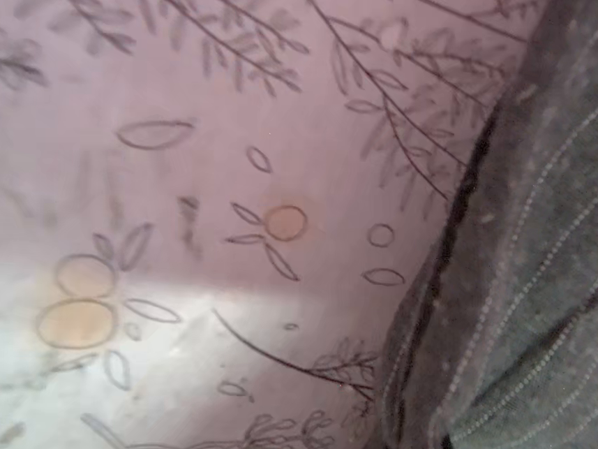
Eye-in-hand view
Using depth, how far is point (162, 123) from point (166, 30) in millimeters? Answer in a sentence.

The Euclidean distance from point (162, 123) to point (166, 30) measures 15 millimeters.

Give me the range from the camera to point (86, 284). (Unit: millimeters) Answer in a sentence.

The photo places point (86, 284) at a depth of 99 millimeters.

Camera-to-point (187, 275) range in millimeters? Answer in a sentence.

Point (187, 275) lies at roughly 102 millimeters from the camera.

